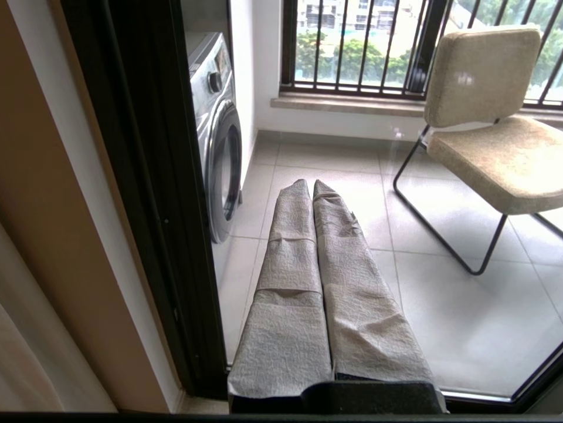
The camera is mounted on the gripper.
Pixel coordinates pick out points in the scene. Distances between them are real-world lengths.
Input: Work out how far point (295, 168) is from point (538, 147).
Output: The straight-line distance between point (295, 168) and point (538, 147) is 1.09 m.
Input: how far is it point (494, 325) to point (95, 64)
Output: The Euclidean distance from point (494, 325) to point (95, 64) measures 1.48 m.
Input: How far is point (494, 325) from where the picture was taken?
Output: Point (494, 325) appears at a camera distance of 1.39 m.
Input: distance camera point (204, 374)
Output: Point (204, 374) has a depth from the camera of 1.12 m.
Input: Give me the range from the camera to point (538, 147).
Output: Measured from the camera, point (538, 147) is 1.59 m away.
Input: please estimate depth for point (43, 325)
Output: The camera is separated from point (43, 325) by 0.67 m.
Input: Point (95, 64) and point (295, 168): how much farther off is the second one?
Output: Measured from the camera, point (295, 168) sits behind point (95, 64) by 1.55 m.
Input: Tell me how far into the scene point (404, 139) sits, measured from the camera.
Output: Point (404, 139) appears at a camera distance of 2.18 m.
